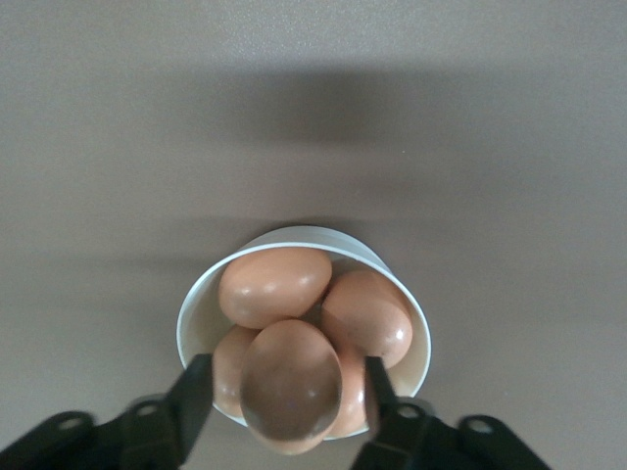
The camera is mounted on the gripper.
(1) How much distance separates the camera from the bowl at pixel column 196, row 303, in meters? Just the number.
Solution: 0.181
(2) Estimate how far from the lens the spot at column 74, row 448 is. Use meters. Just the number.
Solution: 0.099
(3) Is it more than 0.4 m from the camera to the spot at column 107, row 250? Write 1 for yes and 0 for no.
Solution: 0
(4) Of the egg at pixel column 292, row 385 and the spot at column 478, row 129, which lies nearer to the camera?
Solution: egg at pixel column 292, row 385
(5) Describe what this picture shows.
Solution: Two black gripper fingers reach toward a white bowl filled with brown eggs on a plain grayish surface.
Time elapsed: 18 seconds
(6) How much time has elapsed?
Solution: 18 seconds have elapsed.
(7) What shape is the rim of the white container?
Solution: The rim is round.
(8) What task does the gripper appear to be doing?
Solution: It appears to be picking up an egg from the bowl or placing one in it.
